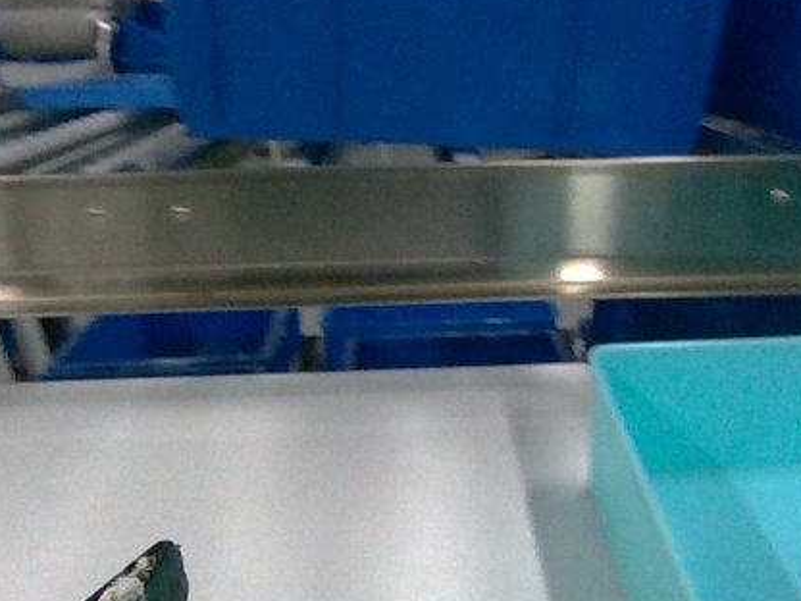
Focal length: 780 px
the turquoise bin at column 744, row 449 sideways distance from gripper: right: 19 centimetres
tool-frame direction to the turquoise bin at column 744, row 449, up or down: down
